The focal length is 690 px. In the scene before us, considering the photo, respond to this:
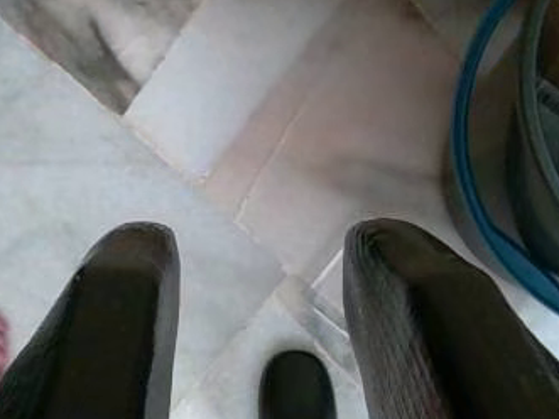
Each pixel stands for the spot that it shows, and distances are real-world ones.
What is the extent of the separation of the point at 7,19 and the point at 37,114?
110 millimetres

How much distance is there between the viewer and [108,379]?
61 mm

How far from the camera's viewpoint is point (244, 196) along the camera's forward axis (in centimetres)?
67.6

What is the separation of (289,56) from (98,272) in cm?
64.4

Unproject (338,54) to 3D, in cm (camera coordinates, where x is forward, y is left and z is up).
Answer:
(69.8, -5.8, 15.6)

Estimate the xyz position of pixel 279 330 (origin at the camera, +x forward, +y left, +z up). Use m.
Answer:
(0.659, 0.001, -0.115)

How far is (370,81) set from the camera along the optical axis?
695 mm

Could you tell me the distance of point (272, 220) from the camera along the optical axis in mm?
673

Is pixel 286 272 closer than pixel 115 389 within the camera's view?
No

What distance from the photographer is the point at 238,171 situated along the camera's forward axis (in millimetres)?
679

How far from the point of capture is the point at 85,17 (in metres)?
0.70

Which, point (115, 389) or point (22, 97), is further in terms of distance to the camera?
point (22, 97)

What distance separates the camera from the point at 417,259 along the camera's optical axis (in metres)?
0.08

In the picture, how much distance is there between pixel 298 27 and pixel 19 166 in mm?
317

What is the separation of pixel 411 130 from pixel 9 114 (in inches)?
16.03

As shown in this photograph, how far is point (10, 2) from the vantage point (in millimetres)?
696

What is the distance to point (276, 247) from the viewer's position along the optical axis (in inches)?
26.37

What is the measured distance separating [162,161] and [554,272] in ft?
1.21

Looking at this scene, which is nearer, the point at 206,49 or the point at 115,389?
the point at 115,389

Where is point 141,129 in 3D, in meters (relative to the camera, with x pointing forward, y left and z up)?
(0.683, 0.140, 0.081)

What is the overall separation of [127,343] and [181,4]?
680 millimetres
